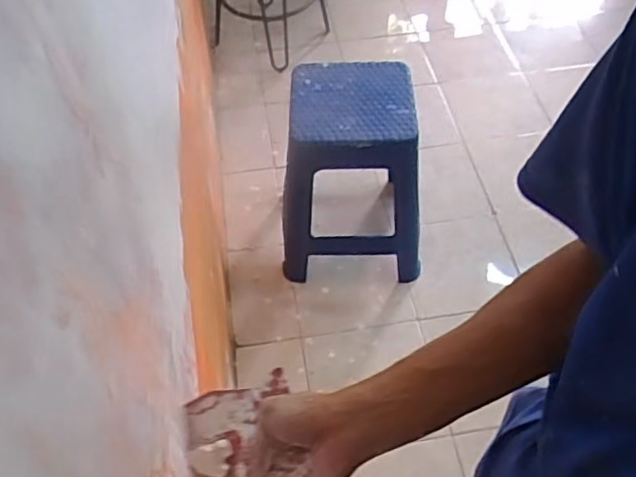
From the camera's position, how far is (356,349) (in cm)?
151.9

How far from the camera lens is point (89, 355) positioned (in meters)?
0.38

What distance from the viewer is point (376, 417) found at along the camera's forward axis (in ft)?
1.47

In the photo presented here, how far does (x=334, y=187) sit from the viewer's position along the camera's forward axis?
71.68 inches

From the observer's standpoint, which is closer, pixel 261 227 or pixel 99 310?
pixel 99 310

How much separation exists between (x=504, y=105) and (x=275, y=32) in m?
0.84

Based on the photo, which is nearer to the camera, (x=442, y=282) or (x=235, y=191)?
(x=442, y=282)

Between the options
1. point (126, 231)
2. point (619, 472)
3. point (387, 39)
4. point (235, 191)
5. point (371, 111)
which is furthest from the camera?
point (387, 39)

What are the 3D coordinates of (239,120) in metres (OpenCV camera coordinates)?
(-0.261, -0.390, 2.038)

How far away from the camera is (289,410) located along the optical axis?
464 mm

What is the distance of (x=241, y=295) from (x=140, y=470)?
45.74 inches

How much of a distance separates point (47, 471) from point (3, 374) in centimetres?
6.3

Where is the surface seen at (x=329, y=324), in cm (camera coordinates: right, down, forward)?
(2.9, 21.8, 156.2)

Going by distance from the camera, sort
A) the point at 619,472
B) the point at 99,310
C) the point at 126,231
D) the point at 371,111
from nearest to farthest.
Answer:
the point at 619,472 → the point at 99,310 → the point at 126,231 → the point at 371,111

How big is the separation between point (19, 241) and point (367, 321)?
52.01 inches

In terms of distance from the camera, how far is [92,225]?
16.64 inches

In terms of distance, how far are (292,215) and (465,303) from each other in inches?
20.55

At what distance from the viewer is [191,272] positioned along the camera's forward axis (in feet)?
4.87

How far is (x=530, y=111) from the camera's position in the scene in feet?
6.96

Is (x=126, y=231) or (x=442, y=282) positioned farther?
(x=442, y=282)

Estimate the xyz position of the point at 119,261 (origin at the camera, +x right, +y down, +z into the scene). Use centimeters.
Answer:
(-15.5, 1.8, 48.1)

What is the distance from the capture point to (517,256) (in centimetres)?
170.8

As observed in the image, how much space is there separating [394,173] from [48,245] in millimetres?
1125
